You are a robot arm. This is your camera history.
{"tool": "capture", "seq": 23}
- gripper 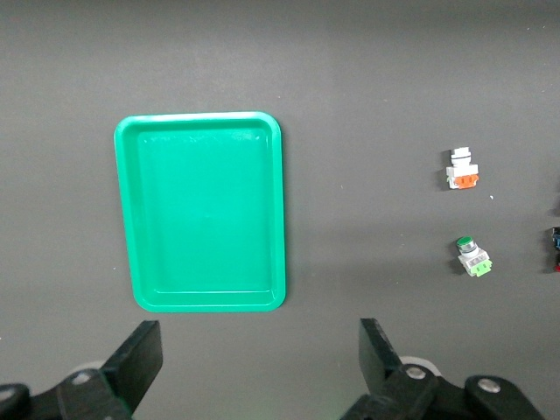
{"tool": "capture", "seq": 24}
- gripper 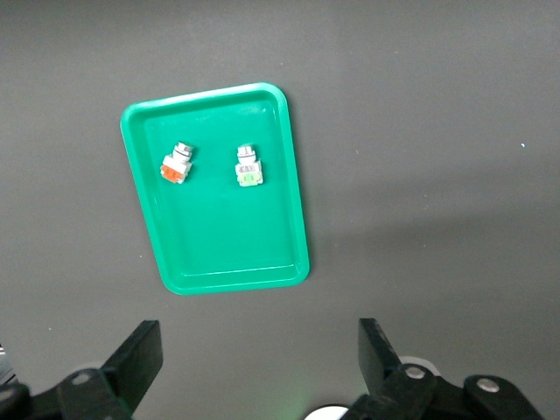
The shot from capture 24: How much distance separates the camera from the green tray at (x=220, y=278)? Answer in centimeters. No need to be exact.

61 cm

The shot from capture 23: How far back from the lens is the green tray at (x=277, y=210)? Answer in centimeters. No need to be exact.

54 cm

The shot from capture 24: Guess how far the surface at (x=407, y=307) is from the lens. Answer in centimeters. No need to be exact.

60 cm

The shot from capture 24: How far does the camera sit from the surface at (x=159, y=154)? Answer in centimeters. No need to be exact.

56 cm

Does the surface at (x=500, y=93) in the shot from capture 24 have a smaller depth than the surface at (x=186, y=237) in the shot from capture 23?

Yep

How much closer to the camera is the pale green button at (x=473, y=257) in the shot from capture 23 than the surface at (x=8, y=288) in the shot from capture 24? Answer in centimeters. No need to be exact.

12 cm

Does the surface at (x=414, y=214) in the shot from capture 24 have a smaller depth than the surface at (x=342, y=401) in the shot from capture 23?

Yep

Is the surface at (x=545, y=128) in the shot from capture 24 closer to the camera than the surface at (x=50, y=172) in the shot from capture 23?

Yep

